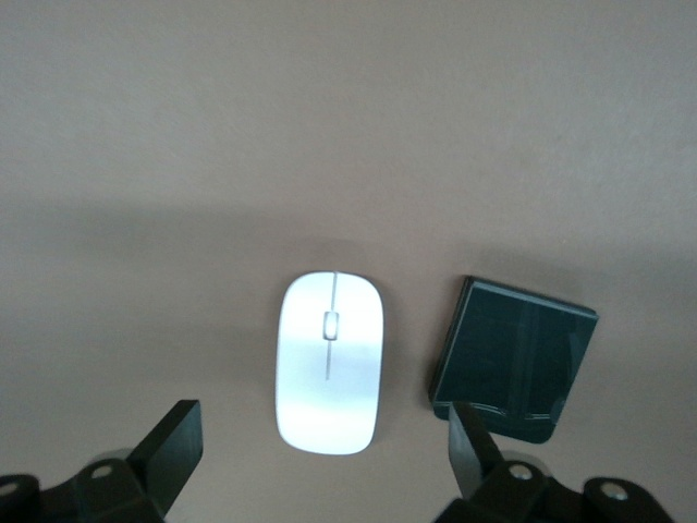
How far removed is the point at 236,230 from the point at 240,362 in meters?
0.080

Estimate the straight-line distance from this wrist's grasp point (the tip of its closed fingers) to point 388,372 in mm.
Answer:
93

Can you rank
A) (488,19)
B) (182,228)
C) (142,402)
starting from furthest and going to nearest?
(142,402), (182,228), (488,19)

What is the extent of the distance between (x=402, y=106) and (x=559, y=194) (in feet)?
0.319

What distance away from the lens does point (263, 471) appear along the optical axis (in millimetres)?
269

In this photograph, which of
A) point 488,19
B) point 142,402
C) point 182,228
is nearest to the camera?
point 488,19

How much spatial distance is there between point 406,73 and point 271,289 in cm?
14.0

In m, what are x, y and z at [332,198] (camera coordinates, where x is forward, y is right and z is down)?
(0.235, -0.011, -0.037)

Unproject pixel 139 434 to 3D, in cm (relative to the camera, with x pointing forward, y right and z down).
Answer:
(26.9, -13.6, 10.8)

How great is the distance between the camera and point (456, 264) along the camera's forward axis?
9.36 inches

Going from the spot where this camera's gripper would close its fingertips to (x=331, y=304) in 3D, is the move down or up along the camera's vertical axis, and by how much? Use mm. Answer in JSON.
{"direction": "up", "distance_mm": 42}

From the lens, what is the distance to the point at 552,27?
0.213 metres

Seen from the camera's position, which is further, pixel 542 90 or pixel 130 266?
pixel 130 266

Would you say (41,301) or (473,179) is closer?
(473,179)

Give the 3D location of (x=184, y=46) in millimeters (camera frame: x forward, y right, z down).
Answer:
(226, -90, -118)

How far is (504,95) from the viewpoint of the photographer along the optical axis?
0.220 m

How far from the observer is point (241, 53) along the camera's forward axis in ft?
0.737

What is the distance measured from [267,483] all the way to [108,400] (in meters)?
0.114

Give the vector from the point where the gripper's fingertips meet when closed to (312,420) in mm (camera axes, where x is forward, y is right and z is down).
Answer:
(73, -12, 24)

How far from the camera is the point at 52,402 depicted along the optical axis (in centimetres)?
26.9

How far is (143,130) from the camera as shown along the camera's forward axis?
23.5cm

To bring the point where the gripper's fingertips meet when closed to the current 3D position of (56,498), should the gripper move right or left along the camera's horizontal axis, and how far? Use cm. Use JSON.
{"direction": "left", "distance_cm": 6.2}

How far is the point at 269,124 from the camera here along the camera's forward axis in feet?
0.755

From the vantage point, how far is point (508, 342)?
23.0 centimetres

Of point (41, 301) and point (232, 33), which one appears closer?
point (232, 33)

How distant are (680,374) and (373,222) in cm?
19.7

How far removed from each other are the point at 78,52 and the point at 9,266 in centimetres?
13.3
